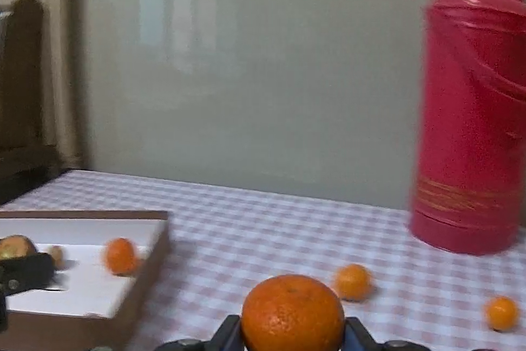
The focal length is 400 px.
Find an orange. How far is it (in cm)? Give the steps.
Pixel: (292, 320)
Edges: (241, 325), (343, 325)
Size in the image = 343 - 241 = 102 px
Actual size ~ 3.4 cm
Depth = focal length * actual size / size in the image = 400 * 3.4 / 102 = 13.3 cm
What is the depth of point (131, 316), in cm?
30.9
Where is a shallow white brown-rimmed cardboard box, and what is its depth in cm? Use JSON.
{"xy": [46, 320], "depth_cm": 25.3}
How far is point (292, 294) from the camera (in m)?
0.132
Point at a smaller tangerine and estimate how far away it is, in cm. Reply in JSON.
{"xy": [120, 254], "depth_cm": 38.3}
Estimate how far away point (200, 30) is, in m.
0.623
